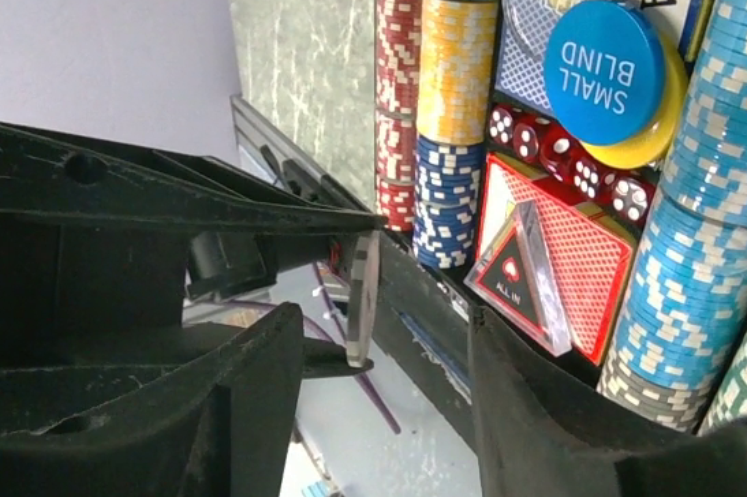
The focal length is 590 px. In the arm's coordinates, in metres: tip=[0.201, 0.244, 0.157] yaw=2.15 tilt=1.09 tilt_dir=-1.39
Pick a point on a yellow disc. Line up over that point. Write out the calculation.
Yellow disc: at (631, 153)
Where the gripper would land: (655, 222)
Gap right in the image ≈ -0.025 m
Gap up in the image ≈ 0.013 m
Image right, in the arm's axes = (cos(yaw), sin(yaw)) = (cos(2.15), sin(2.15)) = (-0.547, 0.837)
Image up, in the arm's axes = (-sin(yaw), cos(yaw)) = (-0.837, -0.547)
Move = gap right × image right + gap up × image up = -0.025 × (-0.547, 0.837) + 0.013 × (-0.837, -0.547) = (0.003, -0.028) m
New position = tip + move = (0.201, 0.244) + (0.003, -0.028) = (0.204, 0.216) m
Distance to move = √(0.003² + (-0.028)²) = 0.028 m
Already lined up (within 0.02 m)? 0.028 ≥ 0.02, so no
